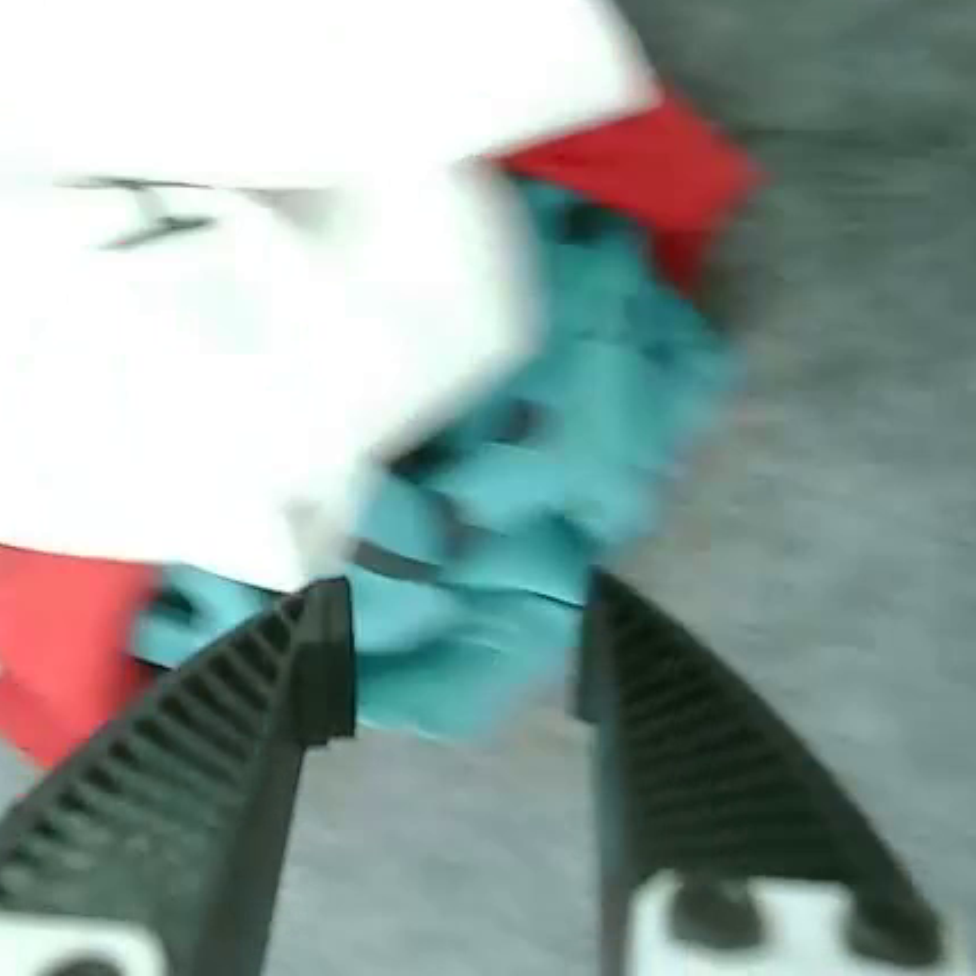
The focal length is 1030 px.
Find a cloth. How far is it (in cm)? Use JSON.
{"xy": [481, 531], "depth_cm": 18.3}
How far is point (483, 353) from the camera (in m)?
0.159
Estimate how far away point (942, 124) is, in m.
0.207
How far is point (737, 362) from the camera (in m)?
0.220
